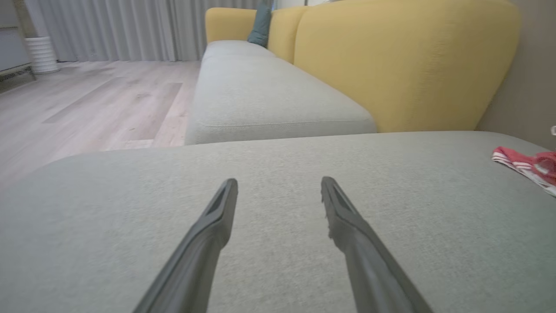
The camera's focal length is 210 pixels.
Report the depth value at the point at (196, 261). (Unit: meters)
0.062
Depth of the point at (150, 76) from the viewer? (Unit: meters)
2.272
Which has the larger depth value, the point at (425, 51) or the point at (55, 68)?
point at (55, 68)
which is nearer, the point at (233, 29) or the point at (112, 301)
point at (112, 301)
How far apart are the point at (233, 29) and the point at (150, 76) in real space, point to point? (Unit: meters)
1.048
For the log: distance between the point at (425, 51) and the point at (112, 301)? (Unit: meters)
0.736
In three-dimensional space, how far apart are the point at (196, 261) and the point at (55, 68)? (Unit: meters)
3.576
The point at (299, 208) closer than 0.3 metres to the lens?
Yep
